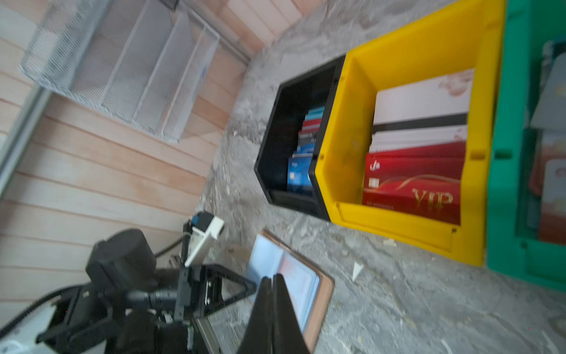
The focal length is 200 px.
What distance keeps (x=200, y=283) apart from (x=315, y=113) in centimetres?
30.0

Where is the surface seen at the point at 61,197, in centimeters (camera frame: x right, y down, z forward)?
(-53.0, 5.4, 49.6)

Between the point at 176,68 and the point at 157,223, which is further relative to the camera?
the point at 157,223

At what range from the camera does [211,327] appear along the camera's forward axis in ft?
1.309

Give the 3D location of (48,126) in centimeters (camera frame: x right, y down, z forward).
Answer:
(-53.1, -10.7, 46.9)

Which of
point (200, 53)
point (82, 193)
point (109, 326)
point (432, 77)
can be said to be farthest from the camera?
point (200, 53)

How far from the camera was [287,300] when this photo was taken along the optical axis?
7.5 centimetres

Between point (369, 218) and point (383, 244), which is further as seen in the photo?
point (383, 244)

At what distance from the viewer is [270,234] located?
358 millimetres

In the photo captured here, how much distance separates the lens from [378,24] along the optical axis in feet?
1.046

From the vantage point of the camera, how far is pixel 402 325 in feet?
0.594

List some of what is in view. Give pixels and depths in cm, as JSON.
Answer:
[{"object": "red VIP card", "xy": [428, 199], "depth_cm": 18.3}, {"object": "yellow bin", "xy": [398, 228], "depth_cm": 17.1}]

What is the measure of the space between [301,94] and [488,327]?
0.302 m

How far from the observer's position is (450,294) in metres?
0.164

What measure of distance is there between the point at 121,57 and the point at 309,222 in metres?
0.577

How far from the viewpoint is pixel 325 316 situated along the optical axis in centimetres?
23.7

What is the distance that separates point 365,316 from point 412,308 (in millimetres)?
47

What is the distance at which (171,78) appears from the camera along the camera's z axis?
0.553m
